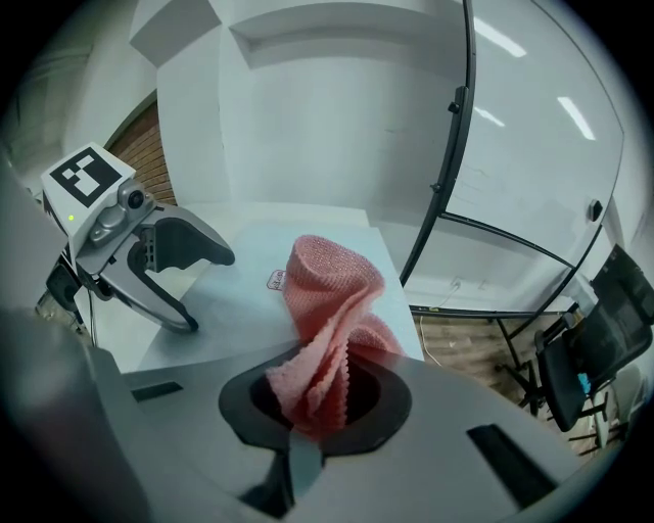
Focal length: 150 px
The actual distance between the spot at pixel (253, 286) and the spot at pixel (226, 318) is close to 4.2 cm.
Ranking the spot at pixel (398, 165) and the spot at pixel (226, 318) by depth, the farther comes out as the spot at pixel (398, 165).
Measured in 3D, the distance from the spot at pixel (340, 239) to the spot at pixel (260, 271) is 12.5 cm.
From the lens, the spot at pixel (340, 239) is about 23.1 cm away.
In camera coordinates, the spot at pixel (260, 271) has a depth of 16.8 cm.
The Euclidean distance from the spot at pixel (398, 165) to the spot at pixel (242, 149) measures 66.1 cm.
